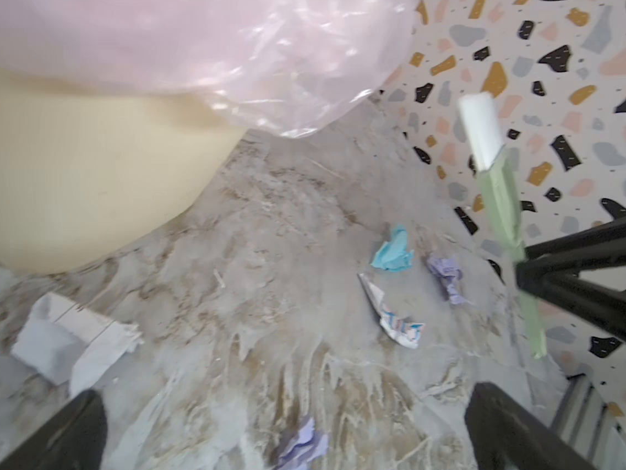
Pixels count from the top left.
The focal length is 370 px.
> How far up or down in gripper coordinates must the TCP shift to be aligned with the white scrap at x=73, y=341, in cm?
9 cm down
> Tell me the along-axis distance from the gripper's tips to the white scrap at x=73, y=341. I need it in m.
About 0.11 m
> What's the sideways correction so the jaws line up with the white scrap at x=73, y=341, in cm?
13 cm left
